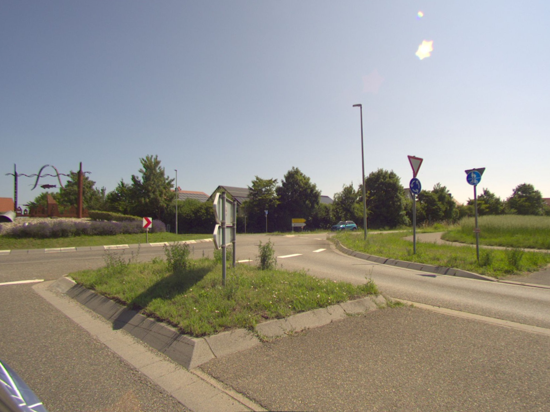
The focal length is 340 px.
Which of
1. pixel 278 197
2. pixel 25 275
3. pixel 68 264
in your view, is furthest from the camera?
pixel 278 197

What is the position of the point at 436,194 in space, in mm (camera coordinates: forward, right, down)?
(71120, 33754, -2272)

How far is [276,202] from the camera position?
45911 mm

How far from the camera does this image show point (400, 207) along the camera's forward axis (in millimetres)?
59838

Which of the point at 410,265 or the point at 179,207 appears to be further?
the point at 179,207

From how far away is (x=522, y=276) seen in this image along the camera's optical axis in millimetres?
8587

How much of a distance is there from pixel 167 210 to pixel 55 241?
33.5m

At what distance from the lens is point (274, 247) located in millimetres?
7015

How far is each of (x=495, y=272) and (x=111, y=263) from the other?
10429 mm

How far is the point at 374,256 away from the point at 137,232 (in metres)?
13.7

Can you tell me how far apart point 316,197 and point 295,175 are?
4.34 m

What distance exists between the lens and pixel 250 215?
50954 mm

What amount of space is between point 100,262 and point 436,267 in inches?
383

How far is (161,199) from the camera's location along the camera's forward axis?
4673cm

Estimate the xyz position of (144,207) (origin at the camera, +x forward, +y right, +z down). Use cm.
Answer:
(4640, -1752, 19)

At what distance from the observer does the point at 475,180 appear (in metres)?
10.0

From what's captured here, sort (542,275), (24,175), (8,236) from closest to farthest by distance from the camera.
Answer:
(542,275), (8,236), (24,175)

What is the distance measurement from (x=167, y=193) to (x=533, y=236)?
1663 inches

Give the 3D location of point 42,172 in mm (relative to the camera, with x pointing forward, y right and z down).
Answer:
(22420, -15057, -2113)

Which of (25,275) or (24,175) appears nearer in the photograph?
(25,275)

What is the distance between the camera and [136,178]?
4627 centimetres

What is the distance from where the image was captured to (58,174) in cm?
2225

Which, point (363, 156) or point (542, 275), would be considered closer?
point (542, 275)
